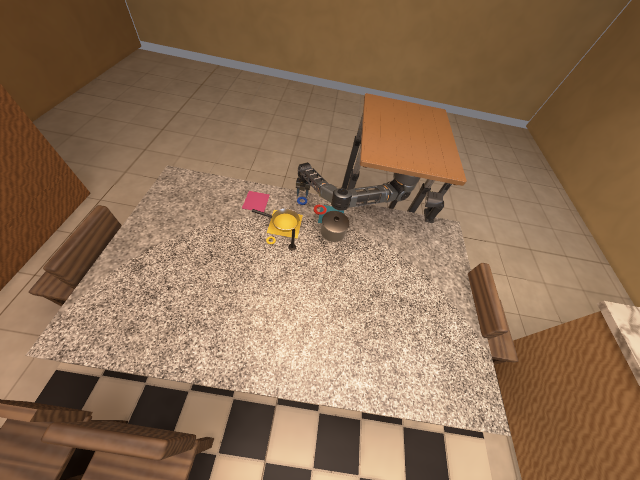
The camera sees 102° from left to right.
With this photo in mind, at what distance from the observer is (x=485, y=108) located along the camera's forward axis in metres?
4.734

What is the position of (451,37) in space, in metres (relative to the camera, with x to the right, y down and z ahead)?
(2.024, -3.117, 3.980)

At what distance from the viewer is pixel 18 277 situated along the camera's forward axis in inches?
80.54

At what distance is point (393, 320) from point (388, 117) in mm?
1247

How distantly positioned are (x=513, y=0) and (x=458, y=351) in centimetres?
487.3

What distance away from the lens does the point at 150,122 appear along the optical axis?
3342 mm

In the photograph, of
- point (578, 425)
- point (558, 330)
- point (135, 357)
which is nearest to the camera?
point (135, 357)

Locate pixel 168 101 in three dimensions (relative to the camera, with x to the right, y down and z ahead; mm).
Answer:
(-2142, -1959, 3657)

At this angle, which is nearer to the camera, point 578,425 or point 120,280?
point 120,280

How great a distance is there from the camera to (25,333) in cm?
183.7

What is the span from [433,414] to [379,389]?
0.871 ft

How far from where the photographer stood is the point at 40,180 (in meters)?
2.108

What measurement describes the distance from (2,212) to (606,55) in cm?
677.0

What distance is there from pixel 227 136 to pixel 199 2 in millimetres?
2533

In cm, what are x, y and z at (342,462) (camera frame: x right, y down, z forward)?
(14.4, 142.8, 166.0)

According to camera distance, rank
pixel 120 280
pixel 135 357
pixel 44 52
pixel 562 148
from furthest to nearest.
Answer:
pixel 562 148 → pixel 44 52 → pixel 120 280 → pixel 135 357

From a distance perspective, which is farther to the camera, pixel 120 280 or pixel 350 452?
pixel 350 452

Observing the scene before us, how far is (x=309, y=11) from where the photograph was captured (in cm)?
395.3

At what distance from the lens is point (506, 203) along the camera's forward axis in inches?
132.62

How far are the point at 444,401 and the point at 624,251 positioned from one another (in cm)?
329.4

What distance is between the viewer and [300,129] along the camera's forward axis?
12.128 ft

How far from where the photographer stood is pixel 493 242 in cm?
294.3
